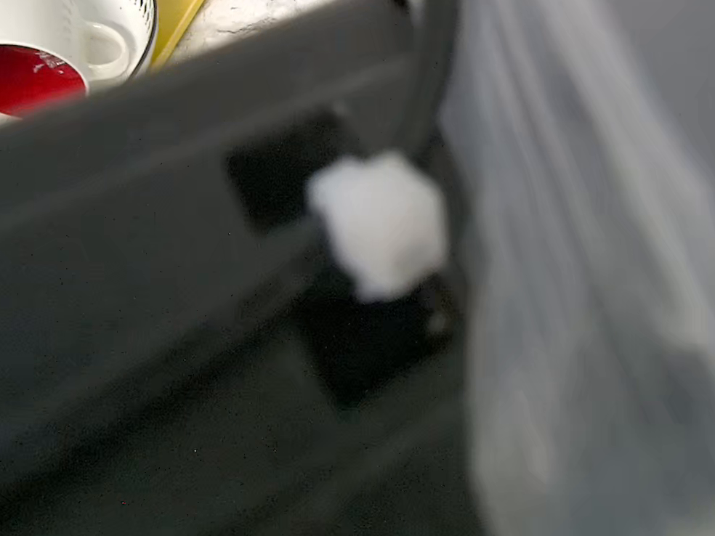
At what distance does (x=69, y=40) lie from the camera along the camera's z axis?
0.426 meters

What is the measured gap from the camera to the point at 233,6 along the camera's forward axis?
49.9 centimetres

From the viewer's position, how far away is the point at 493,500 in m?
0.081

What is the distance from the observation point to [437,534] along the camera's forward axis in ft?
0.252

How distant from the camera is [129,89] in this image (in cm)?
9.8
